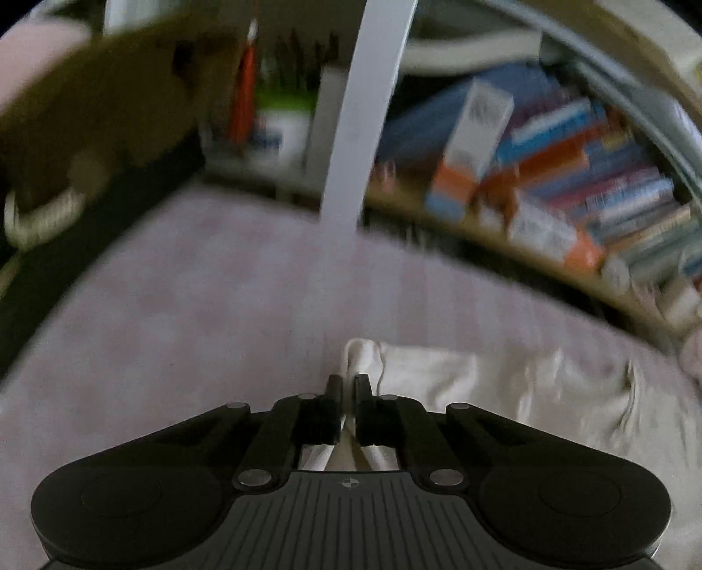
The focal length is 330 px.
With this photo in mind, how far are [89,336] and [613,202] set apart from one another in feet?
1.916

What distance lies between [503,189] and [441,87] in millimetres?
143

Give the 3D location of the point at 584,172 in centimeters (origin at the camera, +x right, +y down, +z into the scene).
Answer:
(29.1, -16.3, 31.1)

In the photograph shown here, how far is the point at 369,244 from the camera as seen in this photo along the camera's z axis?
0.328 meters

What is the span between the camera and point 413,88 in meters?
0.325

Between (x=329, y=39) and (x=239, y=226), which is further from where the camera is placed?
(x=329, y=39)

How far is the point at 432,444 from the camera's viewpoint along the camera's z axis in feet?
0.242

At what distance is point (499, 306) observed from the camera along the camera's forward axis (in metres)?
0.302

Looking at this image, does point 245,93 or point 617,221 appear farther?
point 617,221

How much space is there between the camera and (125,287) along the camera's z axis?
22.5cm

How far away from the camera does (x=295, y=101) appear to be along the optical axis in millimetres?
326

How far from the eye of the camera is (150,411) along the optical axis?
0.169m

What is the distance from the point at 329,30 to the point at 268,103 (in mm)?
178

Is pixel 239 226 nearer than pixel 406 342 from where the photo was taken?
No

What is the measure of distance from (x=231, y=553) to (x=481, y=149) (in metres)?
0.328

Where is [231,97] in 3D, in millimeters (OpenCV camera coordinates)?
(-122, -209, 270)

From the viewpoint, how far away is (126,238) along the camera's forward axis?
26.1 centimetres

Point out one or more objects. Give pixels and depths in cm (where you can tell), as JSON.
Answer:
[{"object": "olive jacket", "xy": [88, 101]}, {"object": "pink checked tablecloth", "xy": [175, 328], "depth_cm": 21.4}, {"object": "bookshelf", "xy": [571, 167], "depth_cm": 30.3}]
